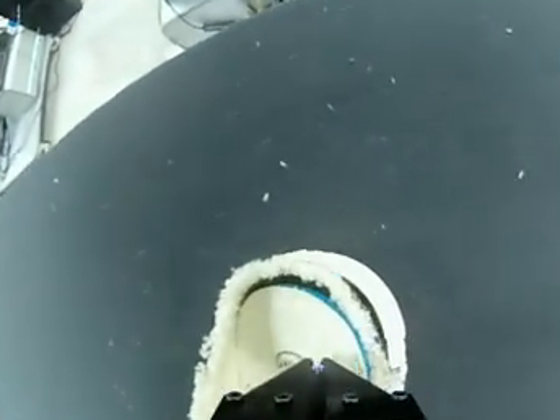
Pixel <269, 328> or pixel <399, 271>, farther from camera? Answer: pixel <399, 271>
So how far away from us is pixel <350, 51> in this picture, in cm? Just the number. Answer: 15.6
How far away does pixel <443, 194> sit from the point where this was shot, in cm? Just the number. Answer: 13.7
Distance, pixel <103, 357> to pixel <399, 271>, in cm? Just the number. Answer: 20.1
Estimate the distance between the camera and pixel <74, 12>. Answer in cm. Just the number. Answer: 144.1
